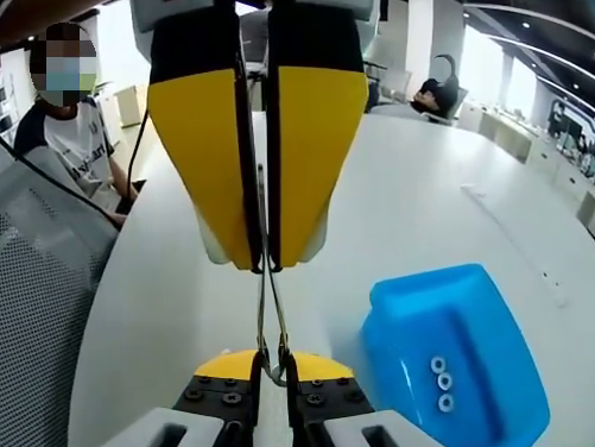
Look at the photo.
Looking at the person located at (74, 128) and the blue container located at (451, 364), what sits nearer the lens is the blue container.
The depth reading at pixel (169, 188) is 35cm.
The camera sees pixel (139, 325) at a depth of 17cm.
